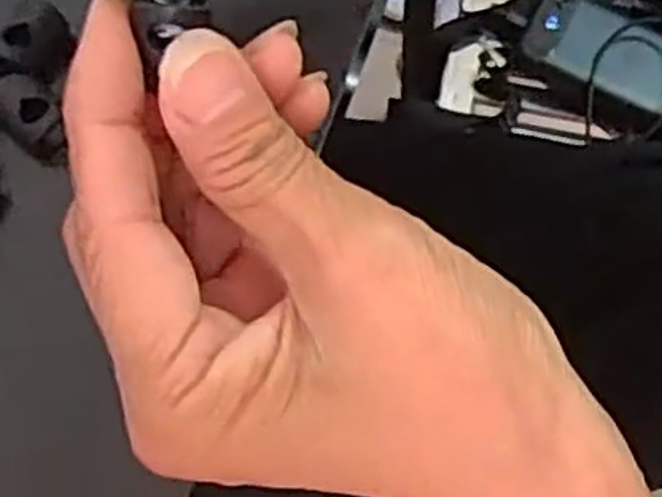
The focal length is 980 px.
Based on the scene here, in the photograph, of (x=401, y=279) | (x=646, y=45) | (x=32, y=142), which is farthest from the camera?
(x=646, y=45)

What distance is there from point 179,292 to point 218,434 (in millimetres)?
28

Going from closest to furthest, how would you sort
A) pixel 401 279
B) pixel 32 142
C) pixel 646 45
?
pixel 401 279 < pixel 32 142 < pixel 646 45

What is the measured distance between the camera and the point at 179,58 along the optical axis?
0.18 m

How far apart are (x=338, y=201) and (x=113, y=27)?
0.05m

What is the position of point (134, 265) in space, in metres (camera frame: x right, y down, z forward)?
(-0.037, 0.003, 0.187)

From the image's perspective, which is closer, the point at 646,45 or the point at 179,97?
the point at 179,97

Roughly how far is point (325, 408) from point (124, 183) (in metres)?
0.06

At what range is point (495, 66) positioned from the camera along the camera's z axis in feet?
2.48

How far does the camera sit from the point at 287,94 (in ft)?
0.68

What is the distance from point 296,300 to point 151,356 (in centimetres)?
2.9

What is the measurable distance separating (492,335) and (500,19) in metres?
0.59

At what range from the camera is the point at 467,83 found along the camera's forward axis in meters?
0.77

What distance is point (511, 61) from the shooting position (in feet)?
2.45

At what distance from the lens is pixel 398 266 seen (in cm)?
18.0

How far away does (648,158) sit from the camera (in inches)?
20.20

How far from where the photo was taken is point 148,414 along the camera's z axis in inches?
7.36

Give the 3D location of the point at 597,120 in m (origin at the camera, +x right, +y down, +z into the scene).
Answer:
(0.202, -0.097, 0.736)

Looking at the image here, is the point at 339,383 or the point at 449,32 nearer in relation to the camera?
the point at 339,383

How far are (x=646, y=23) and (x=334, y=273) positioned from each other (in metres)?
0.60

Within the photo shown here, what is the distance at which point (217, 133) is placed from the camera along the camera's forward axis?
0.629 feet

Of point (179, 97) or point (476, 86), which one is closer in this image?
point (179, 97)

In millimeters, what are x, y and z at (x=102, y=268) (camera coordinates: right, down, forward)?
(-42, 4, 188)
